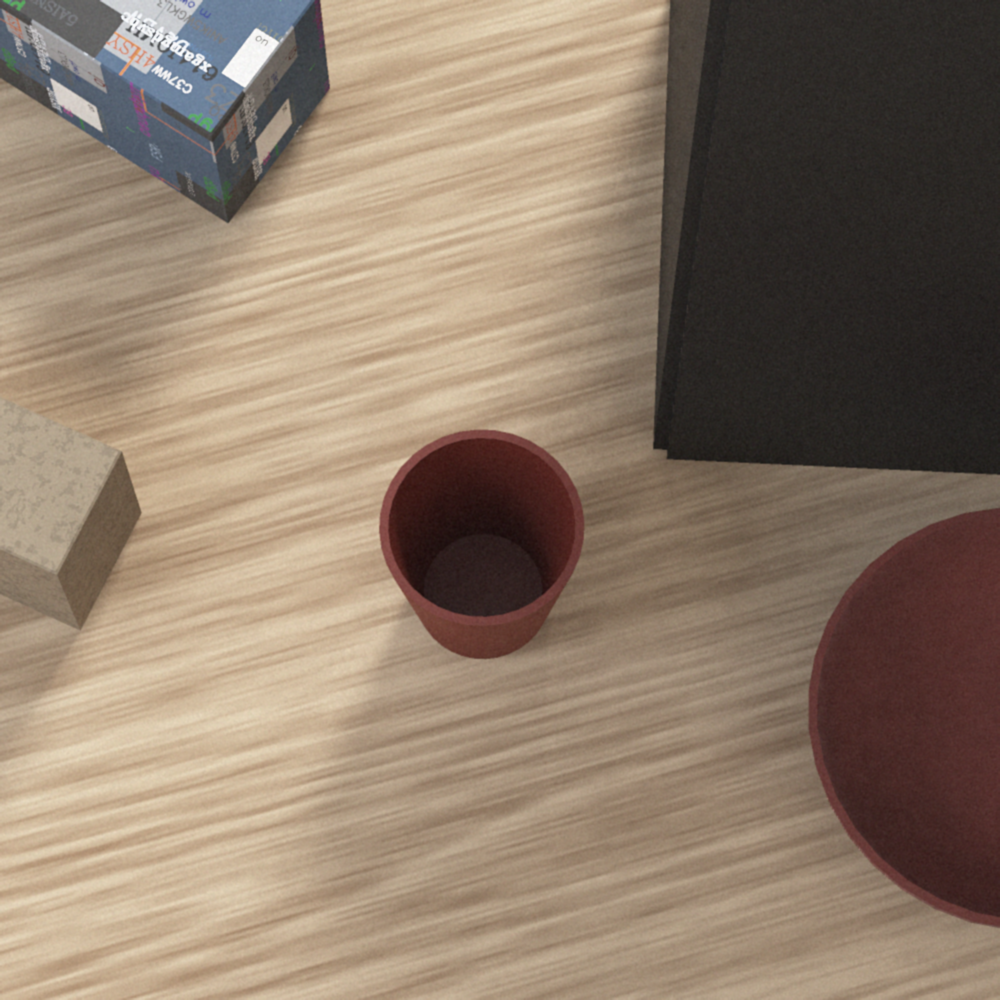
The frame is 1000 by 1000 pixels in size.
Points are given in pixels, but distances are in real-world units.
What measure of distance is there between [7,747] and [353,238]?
220 mm

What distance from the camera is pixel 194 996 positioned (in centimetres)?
119.7

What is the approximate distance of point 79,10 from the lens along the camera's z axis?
121.8 centimetres

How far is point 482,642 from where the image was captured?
3.908 ft

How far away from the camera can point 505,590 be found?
4.052ft

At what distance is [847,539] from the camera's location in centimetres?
124.5

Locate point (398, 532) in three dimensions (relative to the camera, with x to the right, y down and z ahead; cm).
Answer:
(-3.4, 1.1, 118.2)

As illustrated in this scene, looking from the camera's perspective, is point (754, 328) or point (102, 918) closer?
point (754, 328)

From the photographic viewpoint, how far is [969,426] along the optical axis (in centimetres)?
120.4

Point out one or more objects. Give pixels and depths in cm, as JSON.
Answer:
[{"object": "cup", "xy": [481, 539], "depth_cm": 124.1}]

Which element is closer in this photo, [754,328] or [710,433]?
[754,328]

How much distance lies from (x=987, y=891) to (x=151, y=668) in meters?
0.295

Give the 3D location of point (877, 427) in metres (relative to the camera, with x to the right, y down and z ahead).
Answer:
(0.128, -0.025, 1.210)

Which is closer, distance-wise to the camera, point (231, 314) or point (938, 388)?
point (938, 388)

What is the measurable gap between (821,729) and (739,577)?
0.076 meters

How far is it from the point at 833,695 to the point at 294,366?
0.741 ft

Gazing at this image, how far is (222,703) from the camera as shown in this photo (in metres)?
1.227

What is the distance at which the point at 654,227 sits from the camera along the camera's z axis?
4.200 feet
